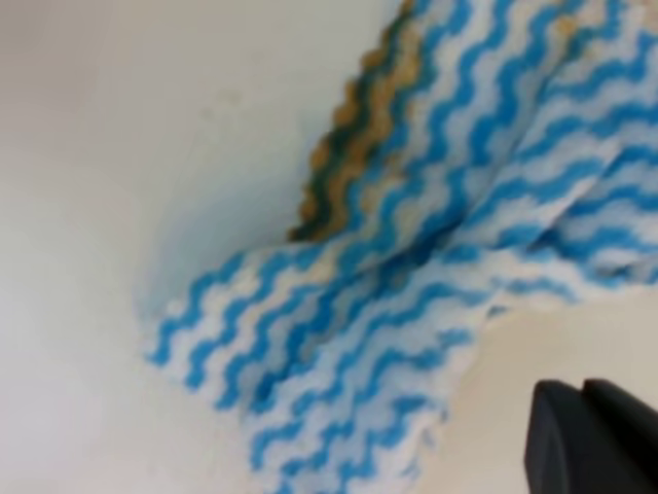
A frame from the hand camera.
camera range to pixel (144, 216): 24 centimeters
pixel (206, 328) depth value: 23 centimeters
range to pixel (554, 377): 24 centimeters
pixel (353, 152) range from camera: 23 centimeters
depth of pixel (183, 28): 23 centimeters
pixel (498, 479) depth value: 25 centimeters
